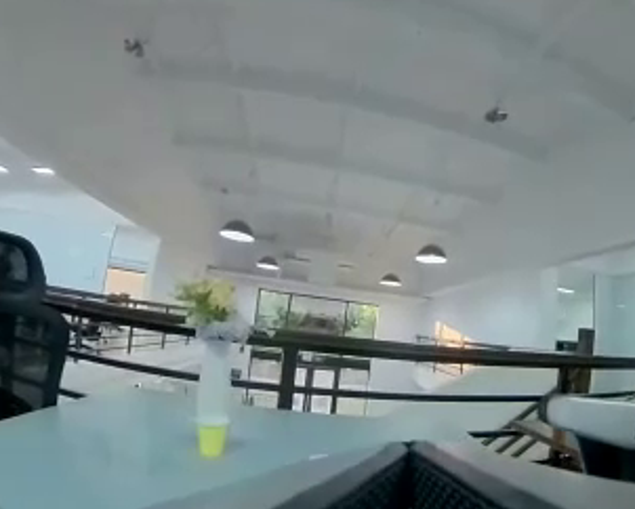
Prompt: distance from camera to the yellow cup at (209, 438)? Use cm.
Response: 62.2 centimetres

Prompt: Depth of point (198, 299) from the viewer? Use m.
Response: 0.839 metres

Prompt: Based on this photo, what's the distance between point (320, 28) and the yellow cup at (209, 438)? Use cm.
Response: 334.7 centimetres

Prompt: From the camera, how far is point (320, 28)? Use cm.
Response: 279.4 centimetres

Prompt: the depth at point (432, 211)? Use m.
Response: 5.477 metres

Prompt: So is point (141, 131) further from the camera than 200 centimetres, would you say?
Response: yes

